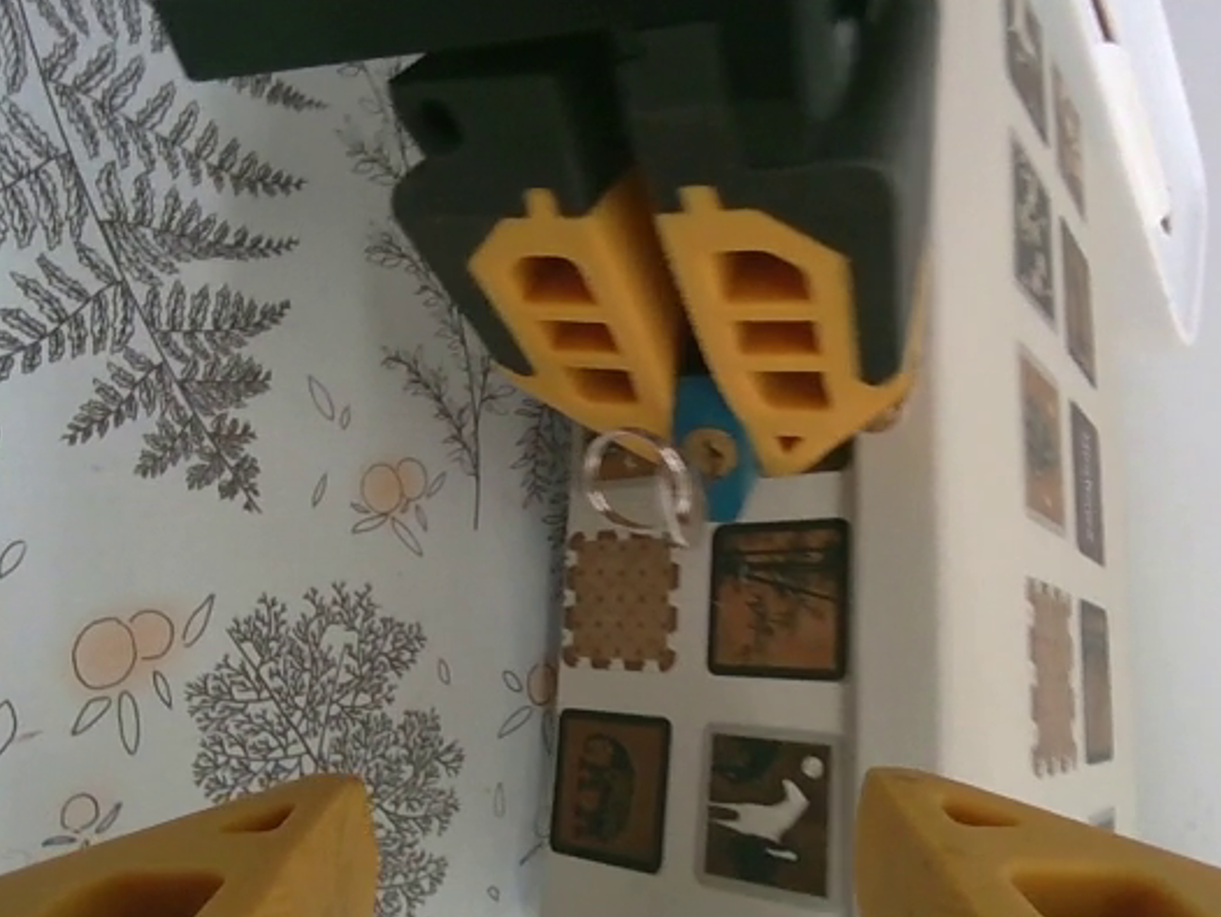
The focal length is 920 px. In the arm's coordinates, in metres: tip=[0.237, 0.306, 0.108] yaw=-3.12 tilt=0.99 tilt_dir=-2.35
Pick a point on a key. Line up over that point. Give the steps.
Key: pixel (713, 453)
Spot straight below the gripper: (208, 744)
Offset right in the picture ≈ 0.041 m
Offset up in the picture ≈ 0.046 m
Picture right, in the arm's axes = (cos(yaw), sin(yaw)) = (cos(-3.12), sin(-3.12)) = (-1.000, -0.022)
Picture up, in the arm's axes = (-sin(yaw), cos(yaw)) = (0.022, -1.000)
Move = offset right · picture right + offset up · picture up = 0.041 · (-1.000, -0.022) + 0.046 · (0.022, -1.000) = (-0.040, -0.047) m
Target = tip + move = (0.237, 0.306) + (-0.040, -0.047) = (0.197, 0.259) m
Distance to move = √((-0.040)² + (-0.047)²) = 0.062 m
Lined up to begin with (within 0.02 m)? 0.062 ≥ 0.02, so no
